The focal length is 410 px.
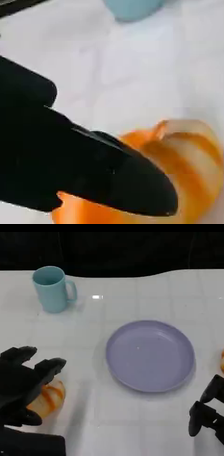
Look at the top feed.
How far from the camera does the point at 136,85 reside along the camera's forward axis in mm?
376

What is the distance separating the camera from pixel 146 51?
1.376 ft

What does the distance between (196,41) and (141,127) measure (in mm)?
121

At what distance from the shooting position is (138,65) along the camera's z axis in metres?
0.405

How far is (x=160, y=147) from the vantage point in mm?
237

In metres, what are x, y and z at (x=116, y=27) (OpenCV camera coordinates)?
(0.005, -0.103, 0.495)

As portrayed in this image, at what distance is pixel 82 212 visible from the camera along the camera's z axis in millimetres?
216

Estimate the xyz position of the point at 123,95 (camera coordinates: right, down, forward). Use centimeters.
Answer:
(1.1, -1.6, 37.3)

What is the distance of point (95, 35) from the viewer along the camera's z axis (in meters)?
0.498

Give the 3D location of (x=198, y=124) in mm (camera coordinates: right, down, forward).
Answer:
(55, 8, 259)

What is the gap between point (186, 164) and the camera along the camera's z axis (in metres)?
0.232

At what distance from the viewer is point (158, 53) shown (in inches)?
15.96

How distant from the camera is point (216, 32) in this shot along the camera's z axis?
391 millimetres
